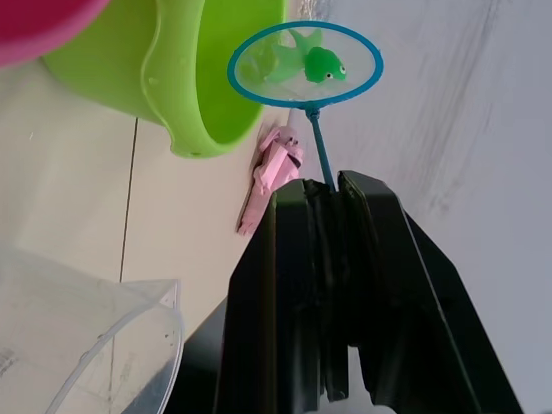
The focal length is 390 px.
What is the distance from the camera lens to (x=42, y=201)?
0.705 ft

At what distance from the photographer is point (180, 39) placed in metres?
0.15

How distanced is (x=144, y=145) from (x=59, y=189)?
74 millimetres

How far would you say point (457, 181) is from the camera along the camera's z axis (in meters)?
0.54

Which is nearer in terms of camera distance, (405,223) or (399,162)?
(405,223)

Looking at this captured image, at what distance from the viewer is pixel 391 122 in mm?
541

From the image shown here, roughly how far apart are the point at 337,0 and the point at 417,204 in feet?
1.01

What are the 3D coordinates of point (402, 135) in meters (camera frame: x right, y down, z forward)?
(0.178, -0.101, 0.543)

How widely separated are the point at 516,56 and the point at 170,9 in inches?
19.79

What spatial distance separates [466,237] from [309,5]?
0.40 m

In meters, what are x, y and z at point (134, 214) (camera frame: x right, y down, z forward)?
(-0.108, 0.006, 0.304)

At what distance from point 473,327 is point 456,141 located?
530mm

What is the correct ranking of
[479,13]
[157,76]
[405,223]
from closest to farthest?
[405,223] → [157,76] → [479,13]

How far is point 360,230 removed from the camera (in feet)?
0.22

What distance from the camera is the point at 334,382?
68 mm

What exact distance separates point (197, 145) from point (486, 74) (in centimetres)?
46.5

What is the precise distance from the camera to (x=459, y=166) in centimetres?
53.9

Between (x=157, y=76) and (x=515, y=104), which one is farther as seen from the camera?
(x=515, y=104)

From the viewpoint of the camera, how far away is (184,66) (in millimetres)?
158

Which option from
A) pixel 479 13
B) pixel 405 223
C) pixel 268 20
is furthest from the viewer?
pixel 479 13

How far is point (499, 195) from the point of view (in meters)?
0.54

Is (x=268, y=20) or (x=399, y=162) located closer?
(x=268, y=20)

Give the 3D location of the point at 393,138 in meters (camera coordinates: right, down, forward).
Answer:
(0.167, -0.097, 0.547)
